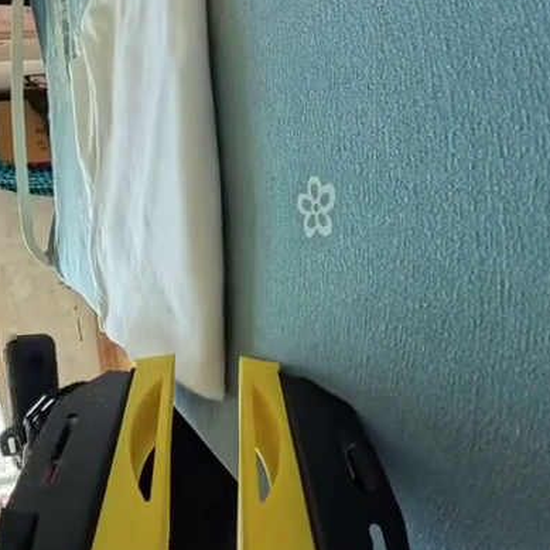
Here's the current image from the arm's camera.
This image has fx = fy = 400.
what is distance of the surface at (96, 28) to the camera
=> 44.1 cm
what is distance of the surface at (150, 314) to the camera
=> 33.5 cm
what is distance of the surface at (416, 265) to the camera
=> 14.2 cm
